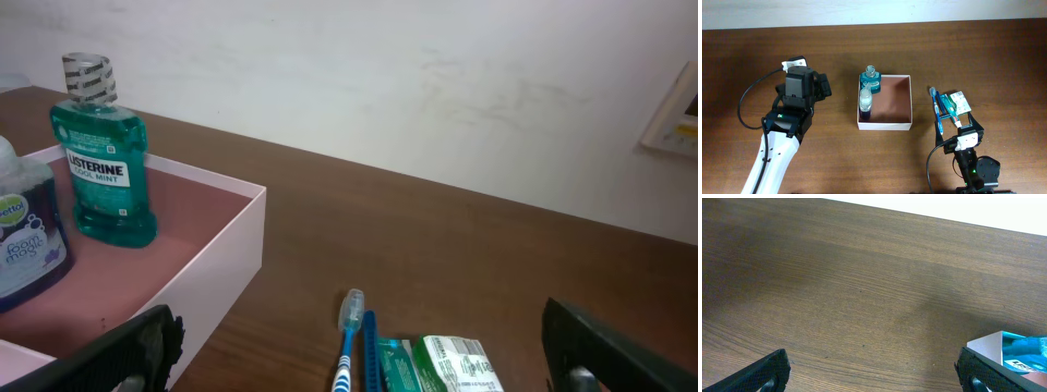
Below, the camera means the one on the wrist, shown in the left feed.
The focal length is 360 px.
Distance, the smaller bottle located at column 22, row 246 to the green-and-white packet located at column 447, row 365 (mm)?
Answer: roughly 325 millimeters
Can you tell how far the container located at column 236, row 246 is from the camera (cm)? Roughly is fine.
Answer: roughly 28 centimeters
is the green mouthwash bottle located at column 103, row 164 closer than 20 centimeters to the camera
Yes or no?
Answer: no
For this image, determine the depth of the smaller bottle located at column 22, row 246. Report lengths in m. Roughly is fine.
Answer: roughly 0.26 meters
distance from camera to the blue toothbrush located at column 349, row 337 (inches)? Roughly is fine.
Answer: roughly 12 inches
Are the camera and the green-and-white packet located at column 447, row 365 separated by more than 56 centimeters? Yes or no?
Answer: no
